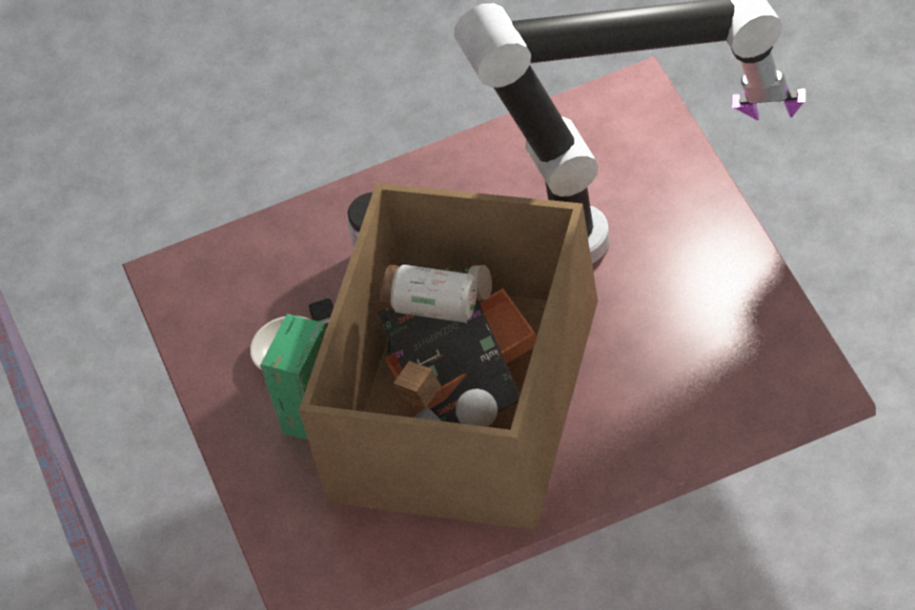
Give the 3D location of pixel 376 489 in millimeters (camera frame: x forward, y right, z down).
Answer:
(3760, -112, 253)

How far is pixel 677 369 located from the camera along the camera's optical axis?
3878 mm

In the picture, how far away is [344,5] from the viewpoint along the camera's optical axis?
17.975 feet

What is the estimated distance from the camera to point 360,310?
3.83m

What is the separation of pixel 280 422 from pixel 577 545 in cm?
89.4

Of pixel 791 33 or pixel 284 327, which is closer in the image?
pixel 284 327

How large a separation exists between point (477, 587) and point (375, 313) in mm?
841

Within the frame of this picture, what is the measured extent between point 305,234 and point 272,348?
1.238 feet

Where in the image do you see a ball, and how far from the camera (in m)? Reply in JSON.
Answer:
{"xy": [477, 408], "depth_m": 3.746}

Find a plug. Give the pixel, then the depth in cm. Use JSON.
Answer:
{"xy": [321, 311], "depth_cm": 401.7}

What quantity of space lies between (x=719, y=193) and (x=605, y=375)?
36.5cm

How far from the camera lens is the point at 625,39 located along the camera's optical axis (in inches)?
146.39

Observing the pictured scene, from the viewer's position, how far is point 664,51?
17.328ft

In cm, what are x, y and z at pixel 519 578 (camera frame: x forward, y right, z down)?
(459.1, 10.4, 45.7)

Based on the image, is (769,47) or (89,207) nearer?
(769,47)

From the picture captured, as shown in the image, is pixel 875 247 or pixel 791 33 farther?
pixel 791 33

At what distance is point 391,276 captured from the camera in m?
3.78

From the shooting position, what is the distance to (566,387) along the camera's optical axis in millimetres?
3831

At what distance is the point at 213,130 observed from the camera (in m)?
5.32
